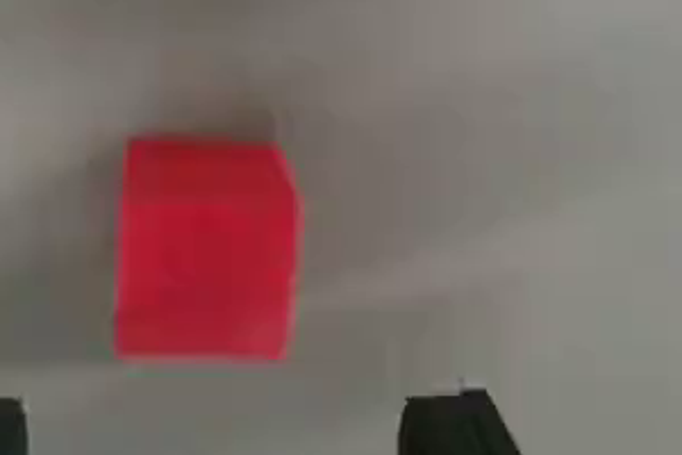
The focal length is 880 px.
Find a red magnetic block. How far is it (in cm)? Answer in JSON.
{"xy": [210, 203], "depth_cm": 16.4}
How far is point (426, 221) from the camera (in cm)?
20.8
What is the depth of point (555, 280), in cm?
21.7
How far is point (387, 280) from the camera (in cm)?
21.2
